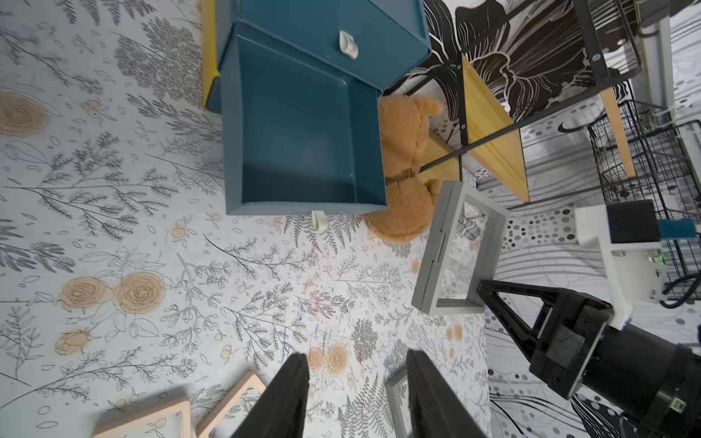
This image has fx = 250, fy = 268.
- Find the depth of the spot at pixel (548,268). Answer in a sentence.
- In this image, the depth of the spot at pixel (548,268) is roughly 68.4 cm.
- Compared with the spot at pixel (506,271), is the spot at pixel (138,349) closer to the camera?
- Yes.
- What's the distance from my viewpoint to the spot at pixel (405,293)? Answer in a sentence.
- From the viewpoint of this photo, the spot at pixel (405,293) is 50.7 cm away.
